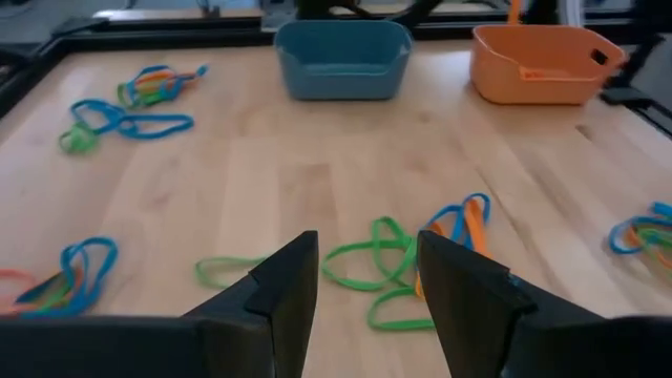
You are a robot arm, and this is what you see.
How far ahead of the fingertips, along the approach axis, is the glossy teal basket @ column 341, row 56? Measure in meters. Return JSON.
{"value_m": 0.385}
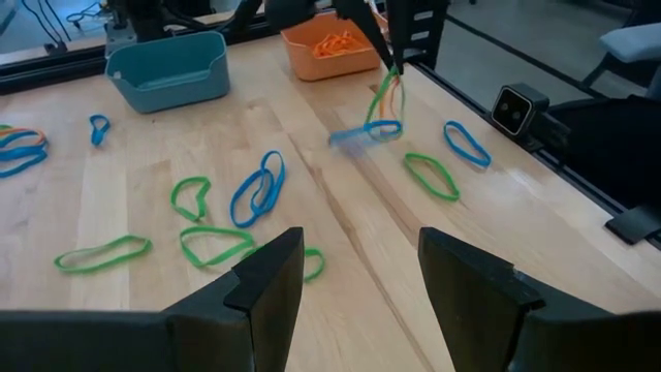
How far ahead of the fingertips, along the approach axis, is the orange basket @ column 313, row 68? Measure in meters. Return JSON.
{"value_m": 0.413}
